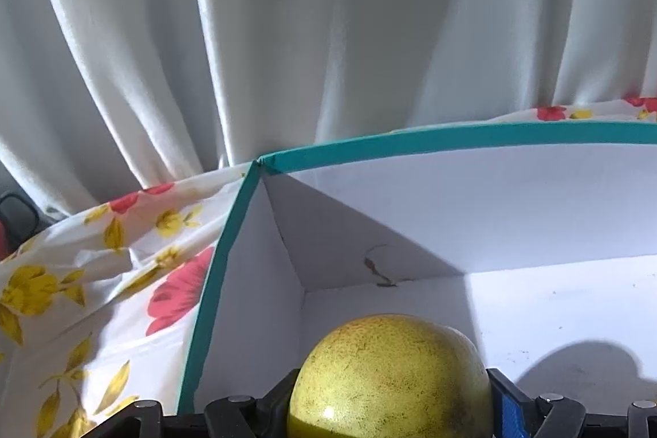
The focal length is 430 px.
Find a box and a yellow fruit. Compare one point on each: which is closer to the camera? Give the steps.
Box: pixel (507, 133), depth ≈ 20.7 cm
Yellow fruit: pixel (389, 403), depth ≈ 10.0 cm
Comparison: 10.0 < 20.7
Closer to the camera: yellow fruit
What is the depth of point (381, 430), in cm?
9.8
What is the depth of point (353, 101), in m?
0.374
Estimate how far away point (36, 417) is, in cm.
22.9
